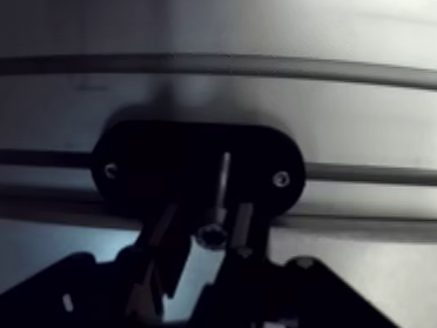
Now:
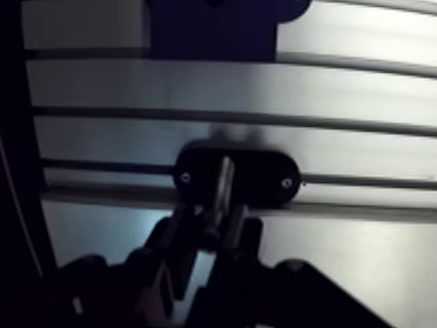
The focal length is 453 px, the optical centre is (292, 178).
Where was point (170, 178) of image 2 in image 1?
[89, 173]
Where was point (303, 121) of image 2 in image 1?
[303, 69]
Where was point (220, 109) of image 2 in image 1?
[164, 52]
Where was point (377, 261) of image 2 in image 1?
[425, 306]
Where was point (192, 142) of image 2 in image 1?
[121, 111]
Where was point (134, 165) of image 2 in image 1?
[40, 152]
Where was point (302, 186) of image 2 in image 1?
[308, 185]
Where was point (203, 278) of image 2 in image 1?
out of view
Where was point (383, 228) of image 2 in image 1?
out of view
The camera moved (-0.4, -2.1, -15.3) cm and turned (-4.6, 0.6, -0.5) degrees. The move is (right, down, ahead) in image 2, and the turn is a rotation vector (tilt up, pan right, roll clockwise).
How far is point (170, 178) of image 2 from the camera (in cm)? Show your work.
In image 1: (89, 173)
Lens distortion: too large to triangulate
Depth by eye: about 37.1 cm
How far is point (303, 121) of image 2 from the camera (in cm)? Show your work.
In image 1: (303, 69)
Lens distortion: small
With the camera's turn undone = (303, 69) rotated by (4.6, -0.6, 0.5) degrees = (300, 30)
Parallax in y = 30 - 121 = -91 px
Pixels from centre = 30 - 178 = -148 px
Depth = (focal length * move down - pixels from centre * move ahead) / parallax = (453 * (-2.1) - (-148) * (-15.3)) / (-91) = (-951.3 - 2264.4) / (-91) = -3215.7 / (-91) = 35.3 cm
